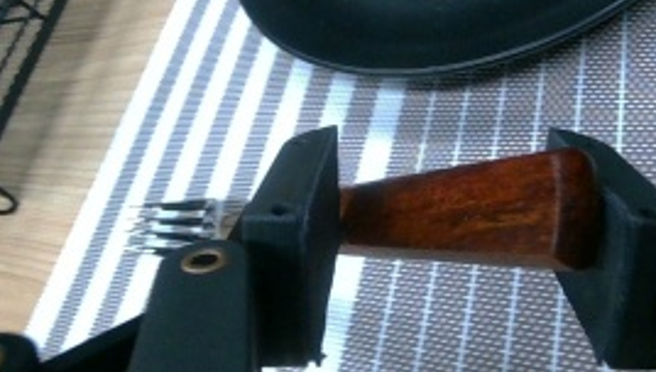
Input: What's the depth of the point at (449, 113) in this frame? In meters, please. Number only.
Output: 0.184
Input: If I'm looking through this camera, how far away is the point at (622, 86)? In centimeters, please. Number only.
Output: 15.6
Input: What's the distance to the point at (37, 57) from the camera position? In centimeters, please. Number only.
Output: 28.3
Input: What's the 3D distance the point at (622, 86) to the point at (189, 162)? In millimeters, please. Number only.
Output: 174
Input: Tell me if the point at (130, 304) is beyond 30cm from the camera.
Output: No.
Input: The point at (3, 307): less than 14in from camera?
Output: Yes.
